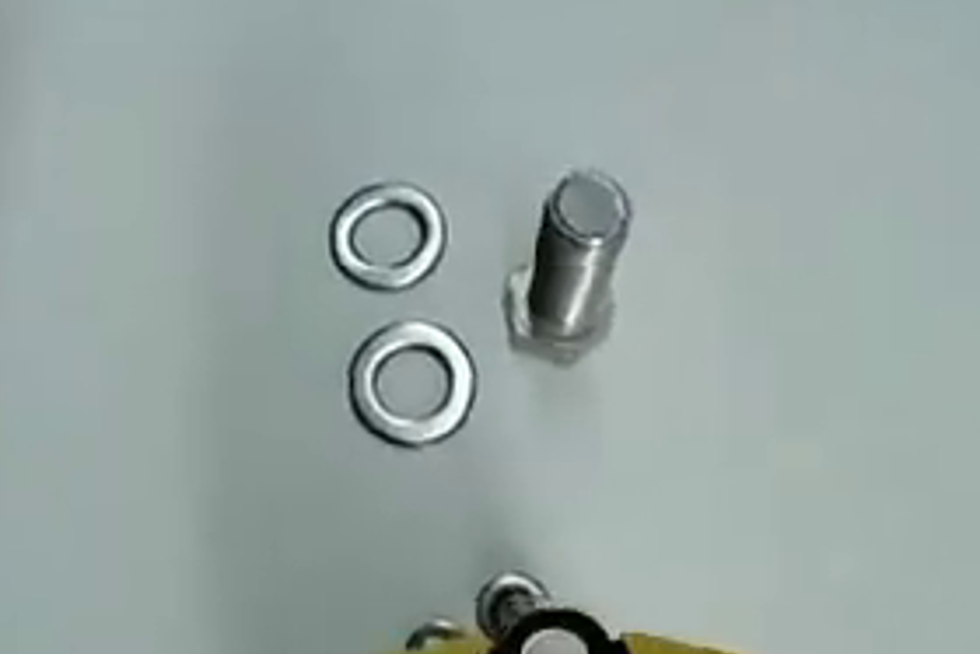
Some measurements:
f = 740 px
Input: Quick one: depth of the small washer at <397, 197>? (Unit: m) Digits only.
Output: 0.232
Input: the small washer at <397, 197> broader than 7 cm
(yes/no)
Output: No.
